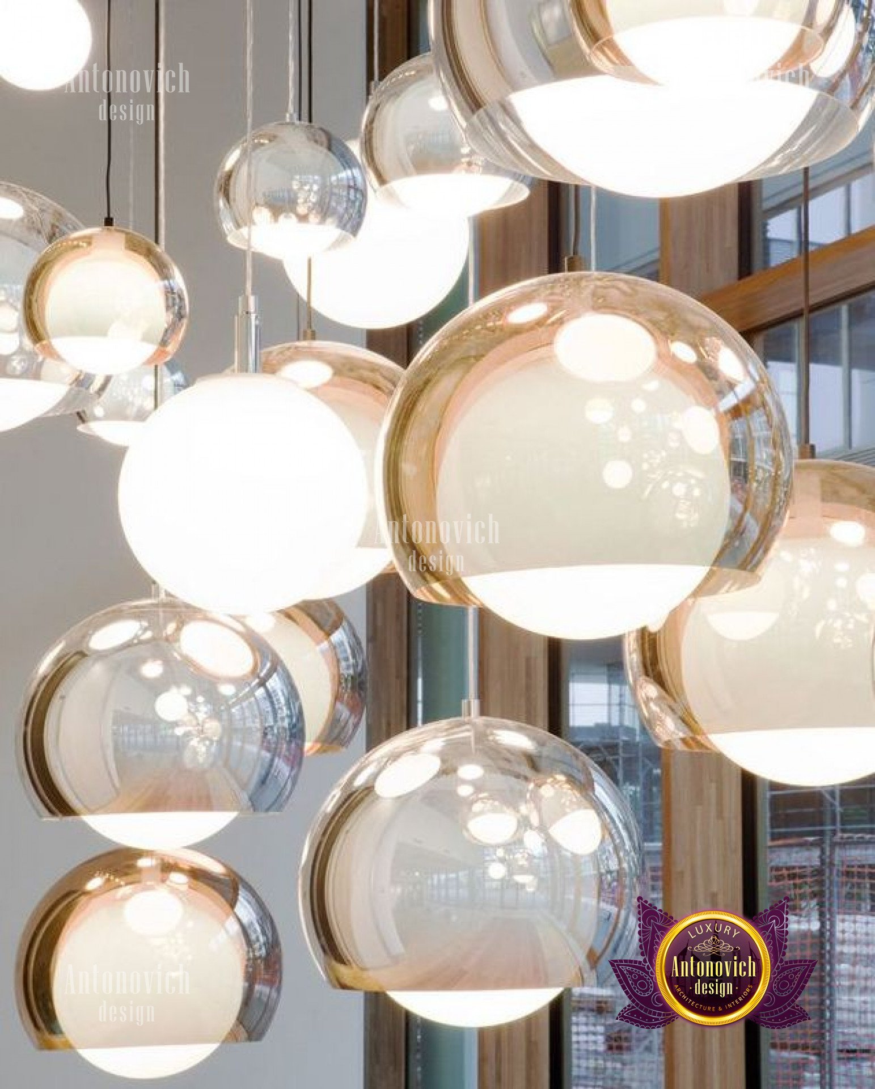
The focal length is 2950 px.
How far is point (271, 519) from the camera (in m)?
3.227
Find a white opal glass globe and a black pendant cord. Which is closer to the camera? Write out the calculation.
White opal glass globe: pixel (242, 494), depth ≈ 320.3 cm
Black pendant cord: pixel (806, 328), depth ≈ 355.7 cm
Compare the depths: 320.3 < 355.7
Answer: white opal glass globe
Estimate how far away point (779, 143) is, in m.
2.670
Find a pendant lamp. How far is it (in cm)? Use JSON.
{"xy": [583, 455], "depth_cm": 270.0}
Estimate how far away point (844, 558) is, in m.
3.183
